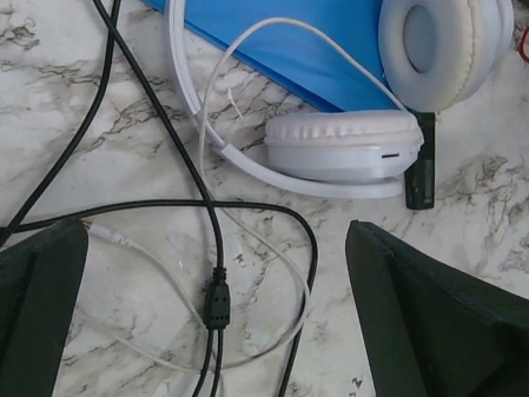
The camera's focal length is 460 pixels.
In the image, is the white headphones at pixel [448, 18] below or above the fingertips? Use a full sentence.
In the image, the white headphones at pixel [448, 18] is above the fingertips.
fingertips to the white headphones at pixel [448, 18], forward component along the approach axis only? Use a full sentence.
To be level with the white headphones at pixel [448, 18], the gripper must still advance 5.7 in.
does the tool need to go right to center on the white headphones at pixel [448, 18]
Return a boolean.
true
